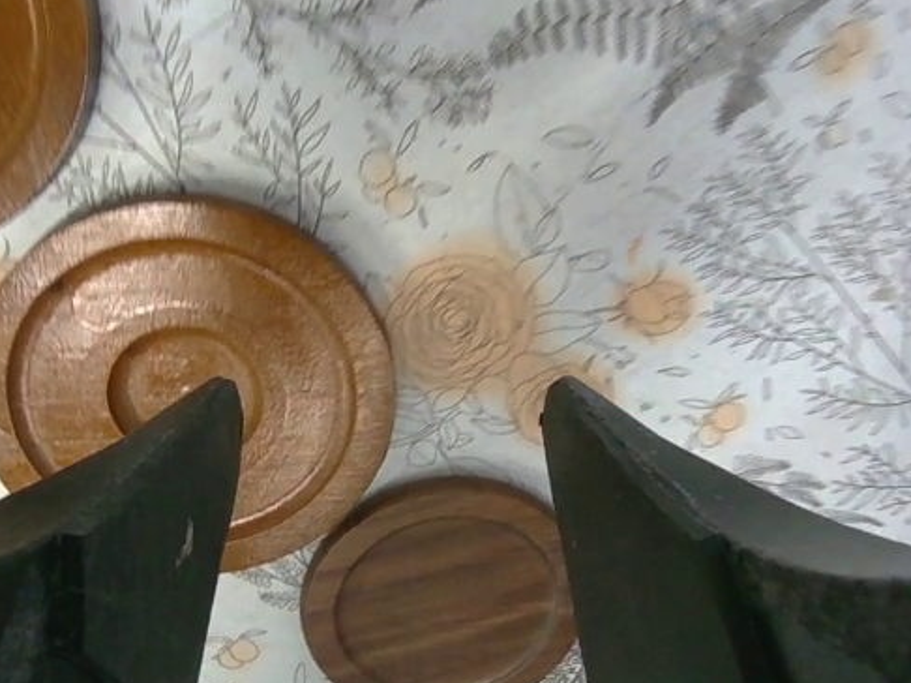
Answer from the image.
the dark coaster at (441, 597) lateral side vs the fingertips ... Right
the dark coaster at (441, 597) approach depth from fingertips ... 0.006 meters
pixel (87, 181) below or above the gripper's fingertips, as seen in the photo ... Above
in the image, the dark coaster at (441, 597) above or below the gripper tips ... Below
